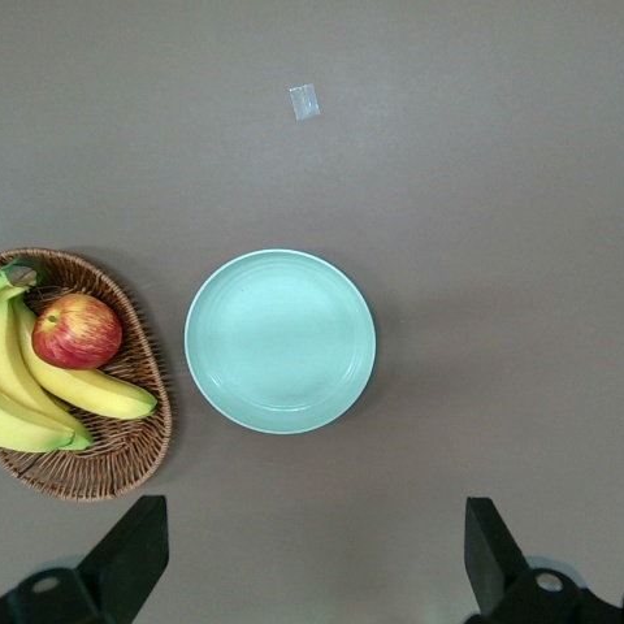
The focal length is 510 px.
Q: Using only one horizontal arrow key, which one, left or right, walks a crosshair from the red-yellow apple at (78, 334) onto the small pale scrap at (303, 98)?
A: right
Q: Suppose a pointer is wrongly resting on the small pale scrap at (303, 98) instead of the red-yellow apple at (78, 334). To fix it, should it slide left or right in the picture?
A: left
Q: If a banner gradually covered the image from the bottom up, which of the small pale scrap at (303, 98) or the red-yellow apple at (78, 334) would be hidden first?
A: the red-yellow apple
